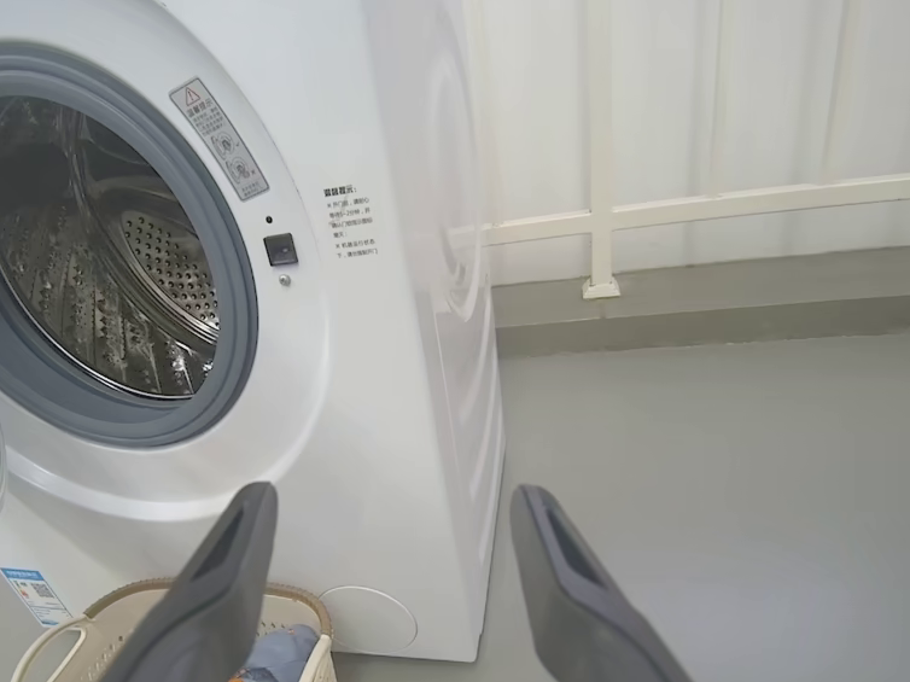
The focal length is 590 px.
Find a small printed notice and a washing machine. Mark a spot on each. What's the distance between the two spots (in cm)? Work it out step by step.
Small printed notice: at (346, 204), depth ≈ 36.5 cm
Washing machine: at (89, 81), depth ≈ 38.0 cm
Gap across the image ≈ 18.9 cm
Depth gap = 38.0 − 36.5 = 1.5 cm
Straight-line distance = √(gap across the image² + depth gap²) = √(18.9² + 1.5²) = 19.0 cm
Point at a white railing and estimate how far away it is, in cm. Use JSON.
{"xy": [856, 190], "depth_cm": 96.7}
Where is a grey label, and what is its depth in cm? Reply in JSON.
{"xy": [191, 95], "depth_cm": 37.0}
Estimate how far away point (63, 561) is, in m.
0.653
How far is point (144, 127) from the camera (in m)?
0.387
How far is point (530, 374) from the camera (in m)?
1.094
